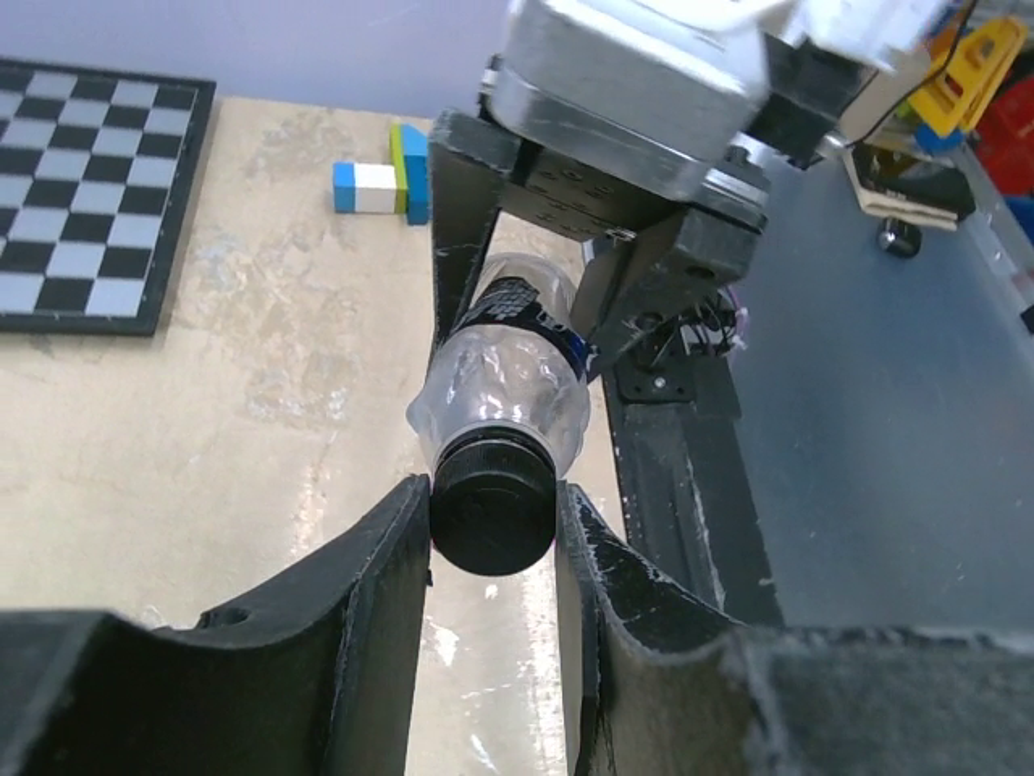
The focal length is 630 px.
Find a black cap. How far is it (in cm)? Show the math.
Position in the image: (493, 497)
Edges: (492, 427), (492, 574)
Span in the image = 574 − 427 = 147 px
Actual span ≈ 3.5 cm
Distance from the camera = focal length × actual span / span in the image = 630 × 3.5 / 147 = 15.0 cm
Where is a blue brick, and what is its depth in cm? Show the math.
Position in the image: (343, 168)
Edges: (344, 164), (344, 212)
Span in the image = 212 − 164 = 48 px
Actual span ≈ 4.4 cm
Distance from the camera = focal length × actual span / span in the image = 630 × 4.4 / 48 = 57.8 cm
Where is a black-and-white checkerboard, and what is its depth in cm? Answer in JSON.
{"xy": [99, 146], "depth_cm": 56.6}
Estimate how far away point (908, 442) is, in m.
0.585
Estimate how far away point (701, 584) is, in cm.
47.7
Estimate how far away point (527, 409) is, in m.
0.166
